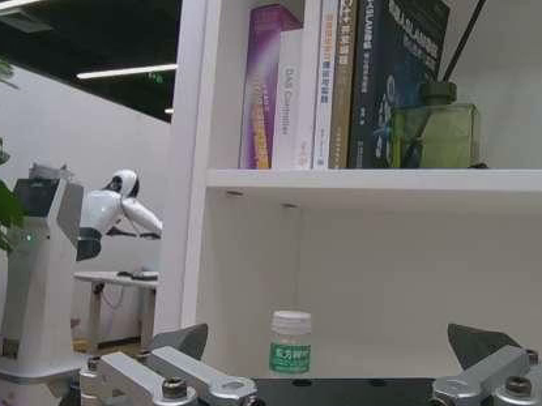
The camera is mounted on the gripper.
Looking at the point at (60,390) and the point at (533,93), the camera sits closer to the point at (533,93).
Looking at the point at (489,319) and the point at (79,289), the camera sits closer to the point at (489,319).
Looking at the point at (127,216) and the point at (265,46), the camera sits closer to the point at (265,46).
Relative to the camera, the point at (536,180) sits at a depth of 395 millimetres.
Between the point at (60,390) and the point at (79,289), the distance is 1351 millimetres.
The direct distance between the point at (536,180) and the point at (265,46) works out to 339 millimetres.
